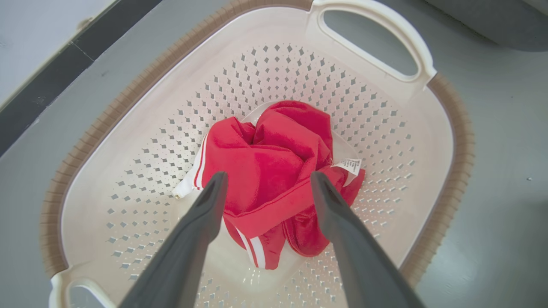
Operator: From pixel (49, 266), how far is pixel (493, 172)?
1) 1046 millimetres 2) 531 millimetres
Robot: 2)
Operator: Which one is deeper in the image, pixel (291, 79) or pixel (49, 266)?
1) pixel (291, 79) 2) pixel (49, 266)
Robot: 1)
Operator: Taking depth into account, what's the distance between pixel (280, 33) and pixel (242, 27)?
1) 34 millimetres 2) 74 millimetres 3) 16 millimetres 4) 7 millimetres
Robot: 1)
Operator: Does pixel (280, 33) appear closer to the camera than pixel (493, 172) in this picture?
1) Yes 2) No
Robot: 1)
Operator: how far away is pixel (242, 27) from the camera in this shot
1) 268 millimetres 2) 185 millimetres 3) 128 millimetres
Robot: 2)
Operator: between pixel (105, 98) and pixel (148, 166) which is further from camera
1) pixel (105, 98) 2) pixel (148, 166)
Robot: 1)
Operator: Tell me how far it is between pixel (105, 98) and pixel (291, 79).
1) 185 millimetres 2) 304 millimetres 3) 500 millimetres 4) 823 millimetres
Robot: 2)
